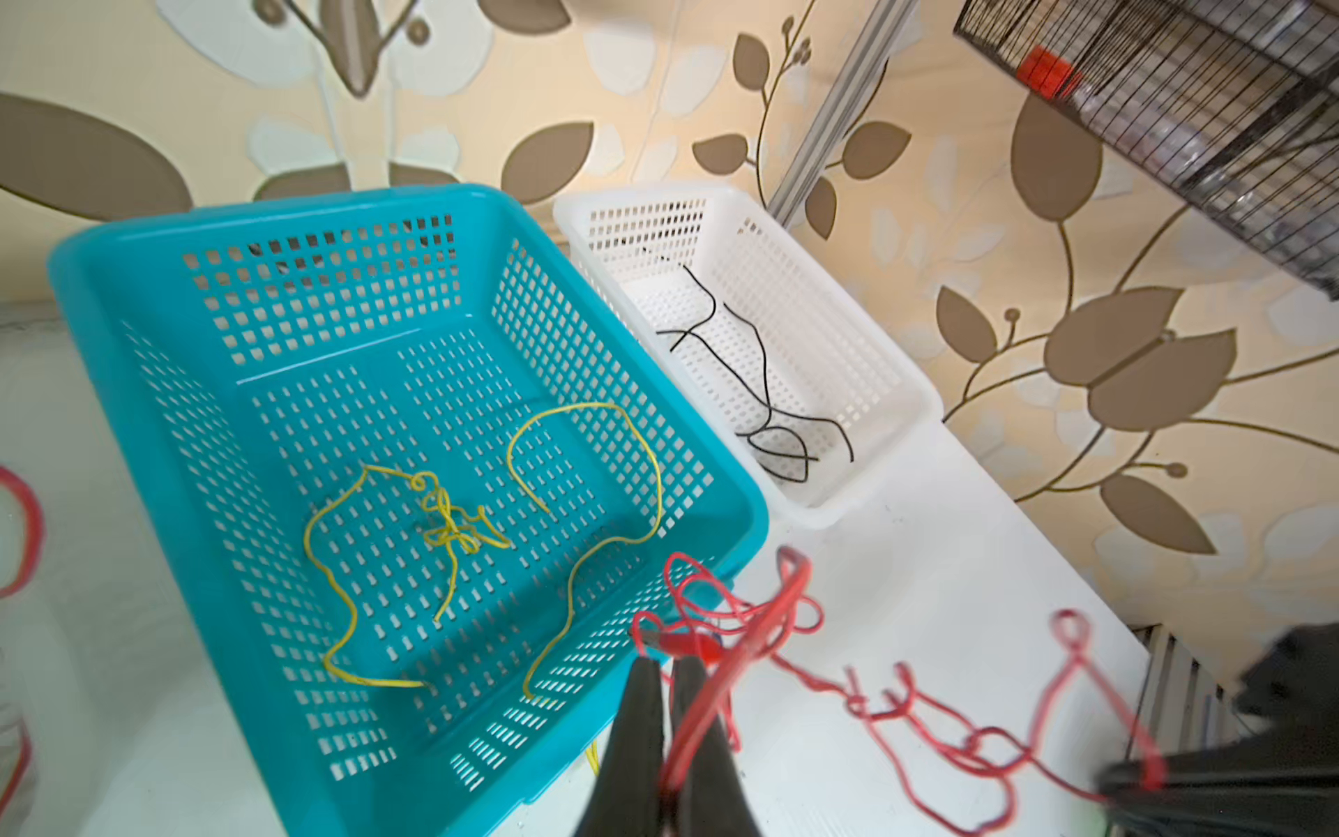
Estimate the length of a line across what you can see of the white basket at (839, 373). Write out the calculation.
Physical size ≈ 34.4 cm
Edge pixels: (640, 187), (878, 477)
Size in pixels = √((878 − 640)² + (477 − 187)²) = 375 px
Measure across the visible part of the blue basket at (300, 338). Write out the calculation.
Physical size ≈ 35.3 cm
Edge pixels: (319, 199), (568, 765)
Size in pixels = √((568 − 319)² + (765 − 199)²) = 618 px
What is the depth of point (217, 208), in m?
0.281
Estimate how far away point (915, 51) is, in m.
0.599
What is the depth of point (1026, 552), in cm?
54.3
